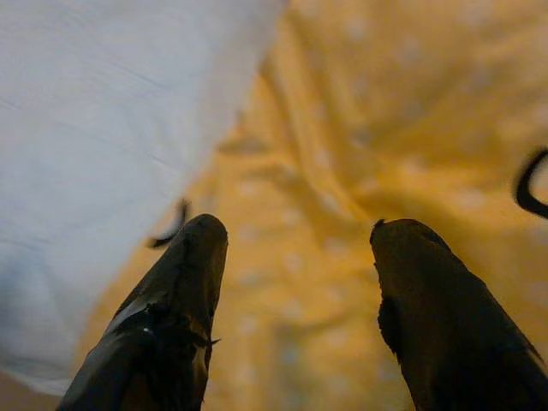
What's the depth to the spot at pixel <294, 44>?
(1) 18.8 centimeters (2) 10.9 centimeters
(1) 18.8 centimeters

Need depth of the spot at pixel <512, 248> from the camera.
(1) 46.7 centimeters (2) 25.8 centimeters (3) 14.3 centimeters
(3) 14.3 centimeters

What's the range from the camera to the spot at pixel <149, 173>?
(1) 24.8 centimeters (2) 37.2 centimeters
(1) 24.8 centimeters

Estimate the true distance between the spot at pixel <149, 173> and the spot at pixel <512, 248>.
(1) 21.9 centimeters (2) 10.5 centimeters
(1) 21.9 centimeters

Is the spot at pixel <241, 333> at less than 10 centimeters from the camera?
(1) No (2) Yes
(1) No

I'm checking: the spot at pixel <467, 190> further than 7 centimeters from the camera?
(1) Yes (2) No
(1) Yes

